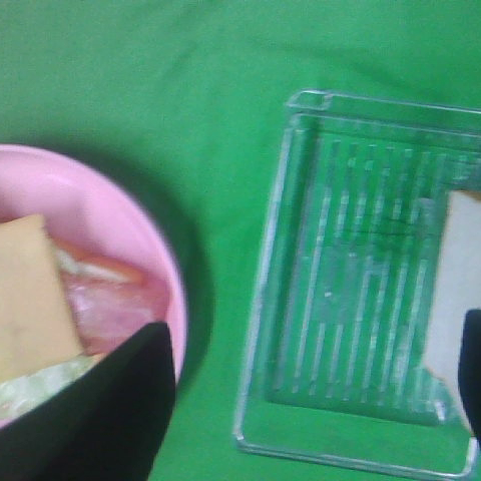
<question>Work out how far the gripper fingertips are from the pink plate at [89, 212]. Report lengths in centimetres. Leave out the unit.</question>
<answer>23.7</answer>
